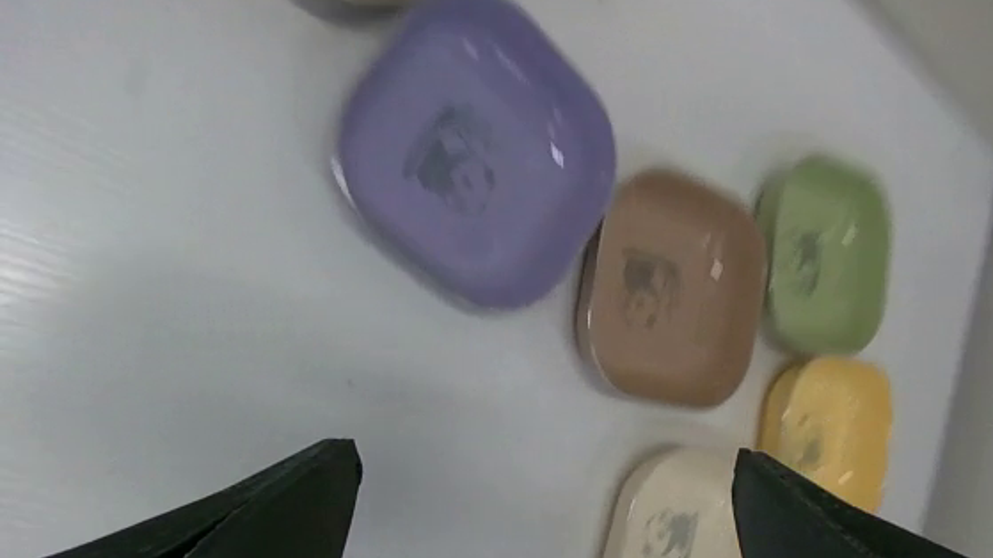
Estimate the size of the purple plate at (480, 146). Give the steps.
Real size ~ 14.1 cm
Edges: (369, 71), (596, 224)
Apparent size = sqrt((596 - 369)**2 + (224 - 71)**2) = 274 px
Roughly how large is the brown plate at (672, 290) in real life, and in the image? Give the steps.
Real size ~ 14.4 cm
Edges: (651, 399), (695, 180)
Apparent size = sqrt((695 - 651)**2 + (399 - 180)**2) = 223 px
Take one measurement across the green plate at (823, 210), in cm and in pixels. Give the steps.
Real size ~ 15.1 cm
Edges: (825, 157), (825, 352)
Apparent size = 352 - 157 = 195 px
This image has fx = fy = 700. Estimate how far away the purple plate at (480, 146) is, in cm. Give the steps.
Distance = focal length * real size / apparent size = 700 * 14.1 / 274 = 36.0 cm
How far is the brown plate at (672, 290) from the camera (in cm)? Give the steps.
Distance = focal length * real size / apparent size = 700 * 14.4 / 223 = 45.2 cm
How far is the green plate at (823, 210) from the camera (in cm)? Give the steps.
Distance = focal length * real size / apparent size = 700 * 15.1 / 195 = 54.2 cm
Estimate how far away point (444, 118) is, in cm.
37.4
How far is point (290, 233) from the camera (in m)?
0.33
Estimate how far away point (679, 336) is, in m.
0.48
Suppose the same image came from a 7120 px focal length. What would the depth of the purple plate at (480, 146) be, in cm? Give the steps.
Distance = focal length * real size / apparent size = 7120 * 14.1 / 274 = 366.4 cm
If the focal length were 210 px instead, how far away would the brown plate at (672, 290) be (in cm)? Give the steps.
Distance = focal length * real size / apparent size = 210 * 14.4 / 223 = 13.6 cm
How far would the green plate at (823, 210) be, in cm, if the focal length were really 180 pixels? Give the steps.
Distance = focal length * real size / apparent size = 180 * 15.1 / 195 = 13.9 cm
